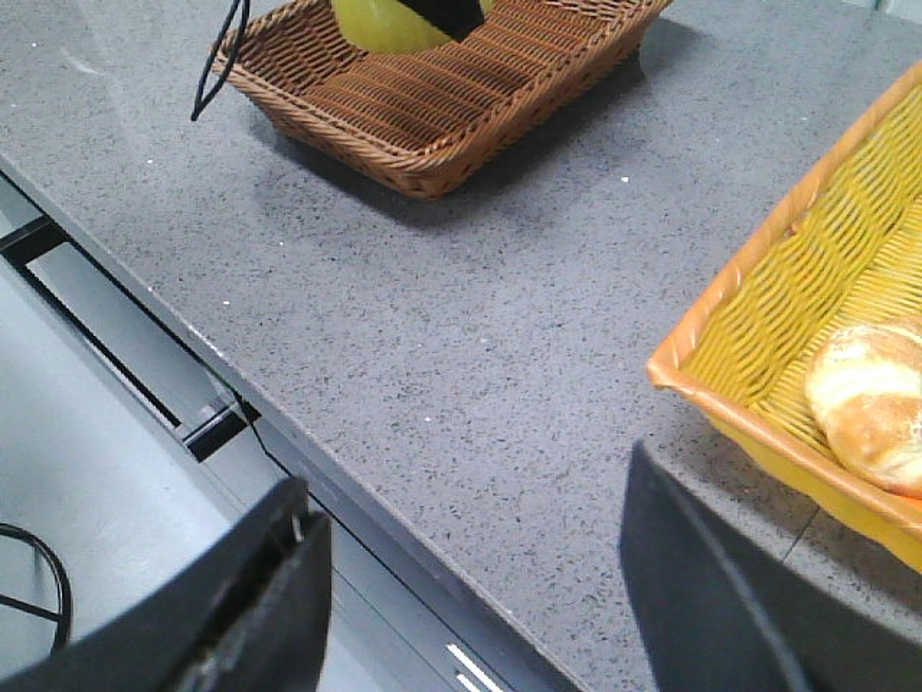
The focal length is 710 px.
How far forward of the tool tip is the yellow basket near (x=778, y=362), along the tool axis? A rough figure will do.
approx. 25 cm
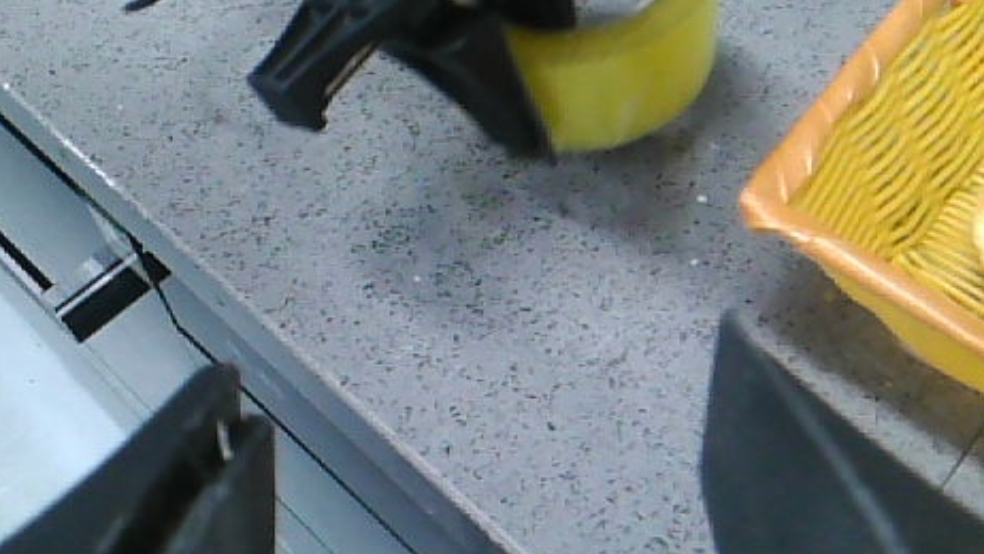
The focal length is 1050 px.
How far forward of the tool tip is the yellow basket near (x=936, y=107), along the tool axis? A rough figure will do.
approx. 26 cm
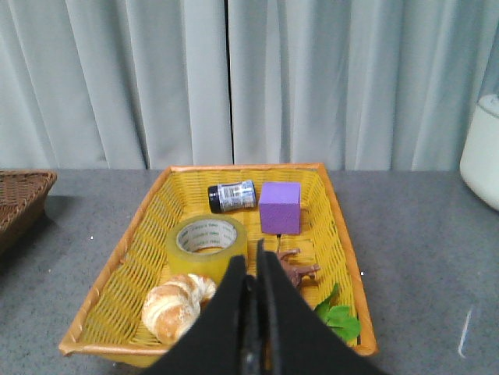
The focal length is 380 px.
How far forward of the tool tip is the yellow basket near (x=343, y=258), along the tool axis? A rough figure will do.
approx. 30 cm
